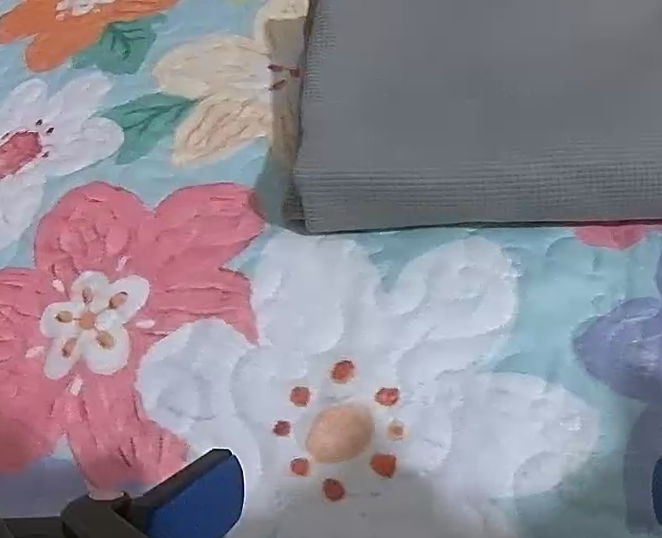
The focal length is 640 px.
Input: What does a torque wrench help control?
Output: How tightly a bolt is turned
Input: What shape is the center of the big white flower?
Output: The center of the big white flower is roughly oval.
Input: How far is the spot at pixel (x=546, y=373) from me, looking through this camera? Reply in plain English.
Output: The spot at pixel (x=546, y=373) sits 219 millimeters from the camera.
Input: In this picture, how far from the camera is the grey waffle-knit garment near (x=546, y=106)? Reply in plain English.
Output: The grey waffle-knit garment near (x=546, y=106) has a depth from the camera of 269 millimeters.
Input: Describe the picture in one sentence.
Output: A folded grey textured cloth lies on a quilted fabric with colourful flowers, with part of a black and blue gripper at the bottom edge.
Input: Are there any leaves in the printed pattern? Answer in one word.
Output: Yes
